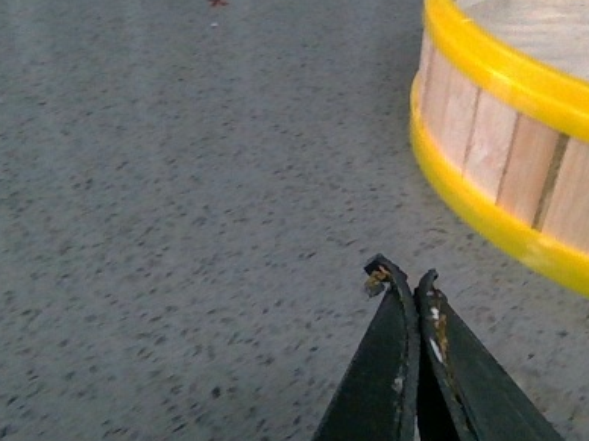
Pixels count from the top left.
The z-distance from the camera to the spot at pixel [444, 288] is 190 mm.
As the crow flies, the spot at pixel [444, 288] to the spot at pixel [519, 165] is 45 mm.
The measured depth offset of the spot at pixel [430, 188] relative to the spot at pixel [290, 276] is 37 mm.
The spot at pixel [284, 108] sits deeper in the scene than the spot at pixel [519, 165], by 98 mm.
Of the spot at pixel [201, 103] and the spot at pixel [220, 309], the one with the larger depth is the spot at pixel [201, 103].
